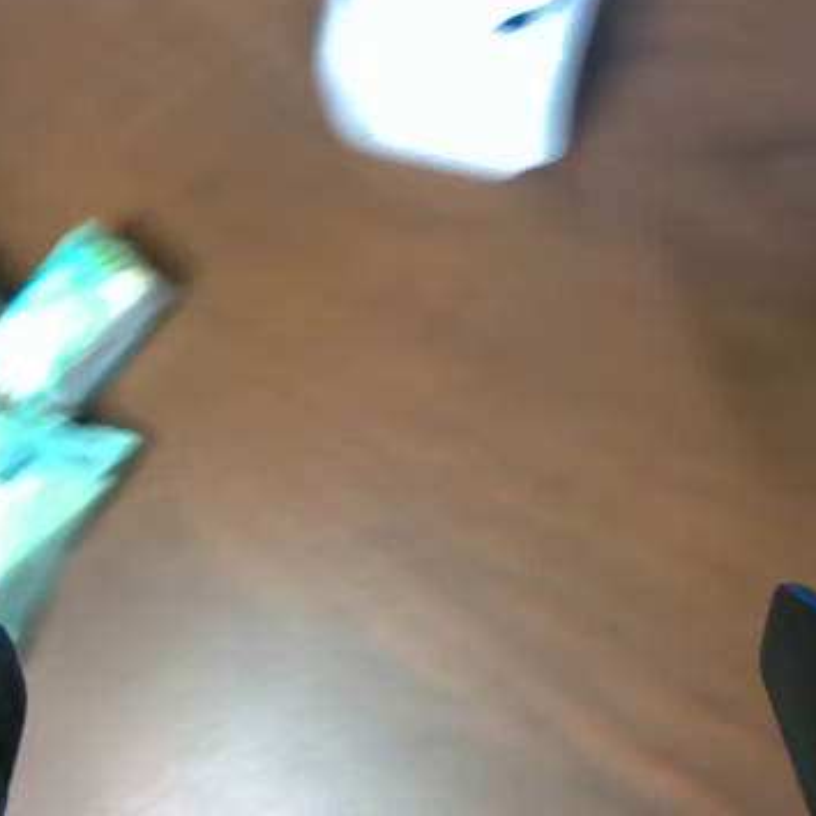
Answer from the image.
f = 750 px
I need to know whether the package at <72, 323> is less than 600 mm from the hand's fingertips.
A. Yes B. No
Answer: A
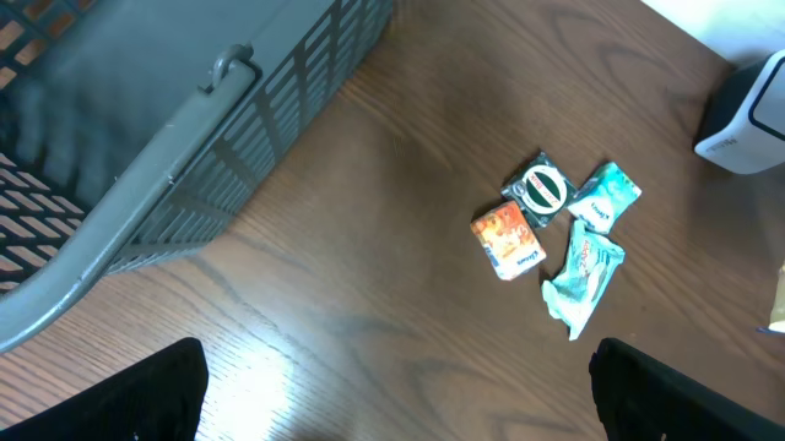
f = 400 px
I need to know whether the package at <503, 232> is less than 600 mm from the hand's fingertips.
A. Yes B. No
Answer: A
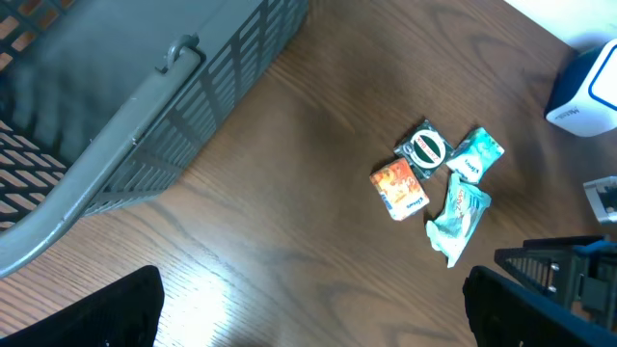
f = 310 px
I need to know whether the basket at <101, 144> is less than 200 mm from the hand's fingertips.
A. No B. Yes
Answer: B
